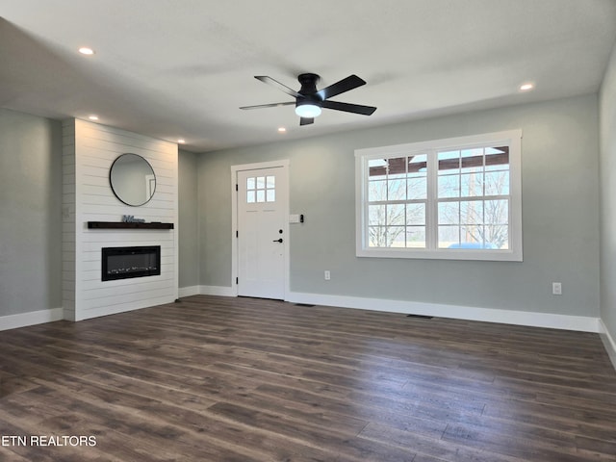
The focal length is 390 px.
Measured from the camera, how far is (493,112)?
4672 mm

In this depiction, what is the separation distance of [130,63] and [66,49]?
1.53 feet

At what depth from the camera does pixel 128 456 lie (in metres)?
1.85

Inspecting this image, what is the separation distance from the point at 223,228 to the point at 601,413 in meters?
5.68

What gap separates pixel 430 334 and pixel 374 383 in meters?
1.57

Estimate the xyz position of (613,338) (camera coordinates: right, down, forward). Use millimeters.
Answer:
(2484, 872, 3162)

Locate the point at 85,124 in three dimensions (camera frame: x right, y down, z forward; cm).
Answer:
(-288, -137, 502)

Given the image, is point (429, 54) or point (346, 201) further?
point (346, 201)

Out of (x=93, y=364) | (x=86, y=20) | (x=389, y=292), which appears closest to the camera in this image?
(x=86, y=20)

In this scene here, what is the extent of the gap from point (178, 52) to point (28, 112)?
9.13 feet

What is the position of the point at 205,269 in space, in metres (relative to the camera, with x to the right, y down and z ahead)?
(-1.85, 0.70, 7.02)

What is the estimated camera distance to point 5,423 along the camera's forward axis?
2.19m

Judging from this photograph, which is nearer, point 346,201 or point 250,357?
point 250,357

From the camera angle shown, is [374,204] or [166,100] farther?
[374,204]

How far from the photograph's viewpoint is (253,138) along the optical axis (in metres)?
6.00

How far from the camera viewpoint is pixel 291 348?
3604mm

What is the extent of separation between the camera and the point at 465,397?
2.49 meters

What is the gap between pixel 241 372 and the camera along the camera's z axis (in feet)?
9.78

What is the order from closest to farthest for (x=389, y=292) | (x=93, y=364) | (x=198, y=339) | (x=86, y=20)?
(x=86, y=20) < (x=93, y=364) < (x=198, y=339) < (x=389, y=292)

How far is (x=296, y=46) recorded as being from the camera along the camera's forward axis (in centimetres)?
307

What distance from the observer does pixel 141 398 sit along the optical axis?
2514mm

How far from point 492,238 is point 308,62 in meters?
3.06

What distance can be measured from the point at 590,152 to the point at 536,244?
1119 millimetres
